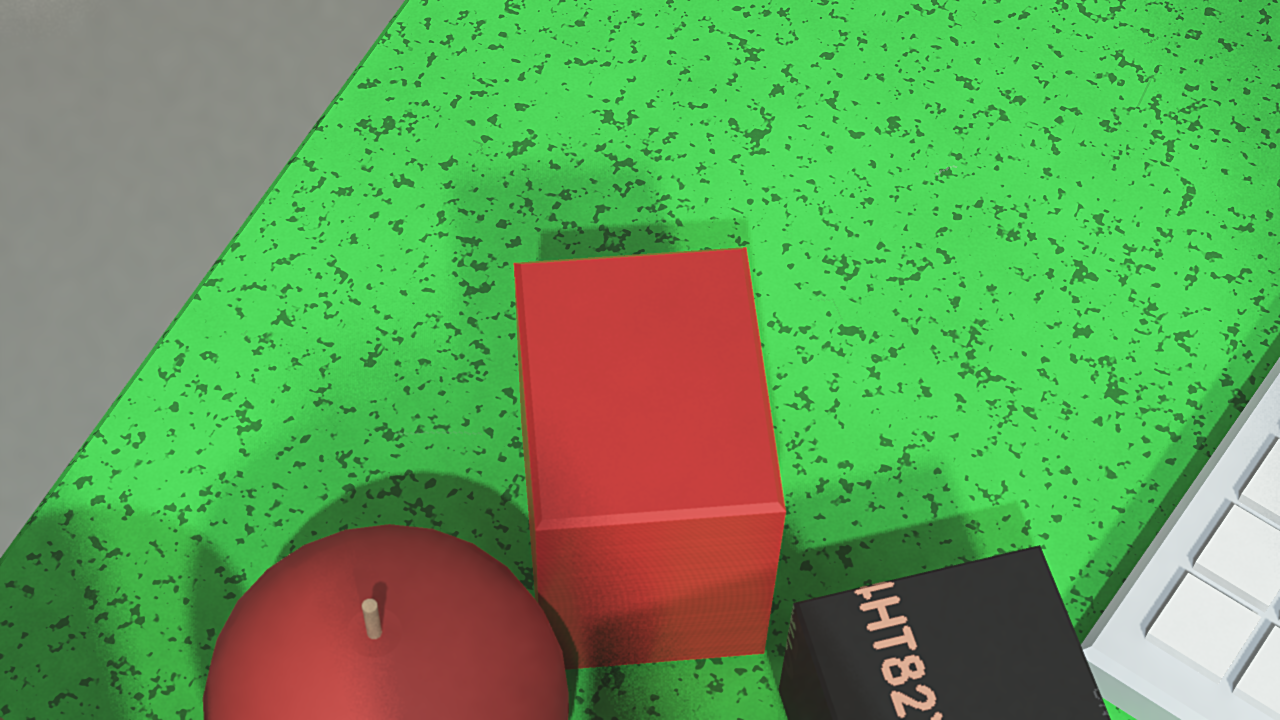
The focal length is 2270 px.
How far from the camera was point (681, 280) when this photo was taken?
1.392 feet

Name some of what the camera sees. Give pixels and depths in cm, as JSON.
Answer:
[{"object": "block", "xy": [648, 455], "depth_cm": 40.4}]

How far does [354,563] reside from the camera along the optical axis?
0.40 m

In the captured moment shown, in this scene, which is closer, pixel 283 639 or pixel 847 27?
pixel 283 639

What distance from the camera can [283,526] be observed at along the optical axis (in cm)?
46.4

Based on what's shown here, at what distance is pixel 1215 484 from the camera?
45.7 centimetres

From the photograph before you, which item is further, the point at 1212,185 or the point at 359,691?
the point at 1212,185

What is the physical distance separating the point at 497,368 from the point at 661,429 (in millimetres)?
86

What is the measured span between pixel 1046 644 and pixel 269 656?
138 millimetres

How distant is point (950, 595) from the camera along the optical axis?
1.357 feet

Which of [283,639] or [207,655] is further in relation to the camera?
[207,655]

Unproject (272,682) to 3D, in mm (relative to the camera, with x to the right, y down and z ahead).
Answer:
(-62, 55, 384)

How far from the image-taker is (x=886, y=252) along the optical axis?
1.652ft

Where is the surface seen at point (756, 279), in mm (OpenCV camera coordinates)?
(26, -18, 499)

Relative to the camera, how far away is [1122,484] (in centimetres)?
47.3

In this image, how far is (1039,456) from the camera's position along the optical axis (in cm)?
47.6

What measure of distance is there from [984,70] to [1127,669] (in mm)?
161

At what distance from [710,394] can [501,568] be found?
4.9 centimetres
